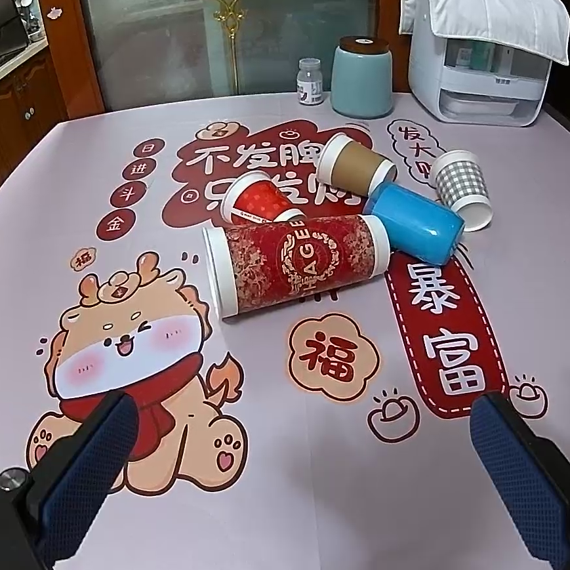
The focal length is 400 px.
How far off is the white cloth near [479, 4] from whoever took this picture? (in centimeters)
49.8 cm

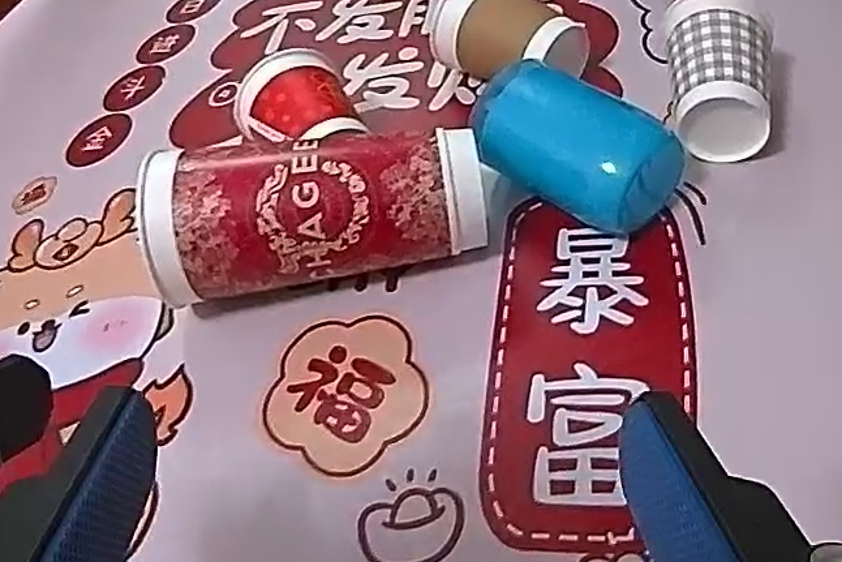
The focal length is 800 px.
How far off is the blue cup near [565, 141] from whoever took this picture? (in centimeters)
40.6 cm

